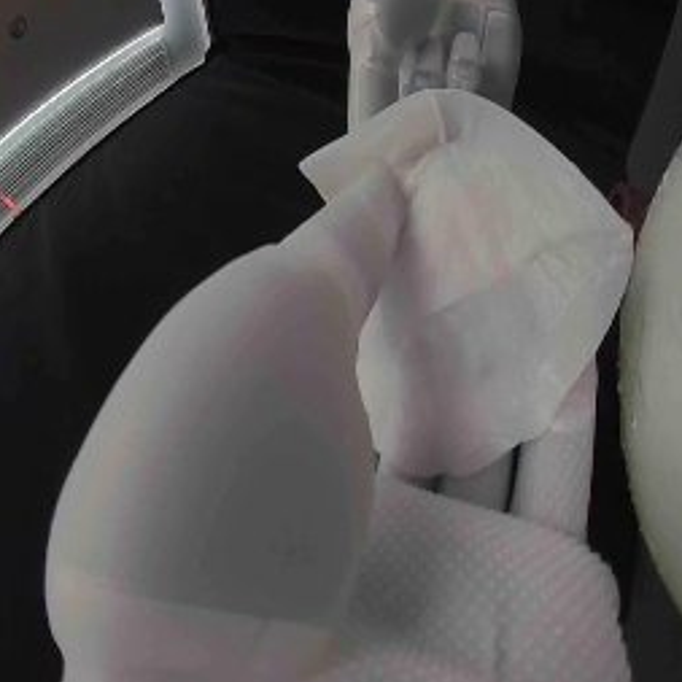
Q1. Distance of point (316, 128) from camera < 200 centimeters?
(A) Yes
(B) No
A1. A

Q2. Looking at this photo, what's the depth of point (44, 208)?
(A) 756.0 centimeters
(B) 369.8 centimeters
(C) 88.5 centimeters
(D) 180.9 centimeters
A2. C

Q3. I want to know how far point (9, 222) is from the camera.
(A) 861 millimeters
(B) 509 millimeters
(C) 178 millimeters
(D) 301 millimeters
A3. A

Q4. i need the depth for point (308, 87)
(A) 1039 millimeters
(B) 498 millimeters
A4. A

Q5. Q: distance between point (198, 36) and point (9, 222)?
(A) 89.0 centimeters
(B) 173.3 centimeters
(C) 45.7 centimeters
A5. A

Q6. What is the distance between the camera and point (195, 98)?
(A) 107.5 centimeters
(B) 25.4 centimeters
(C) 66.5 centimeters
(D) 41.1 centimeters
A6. A

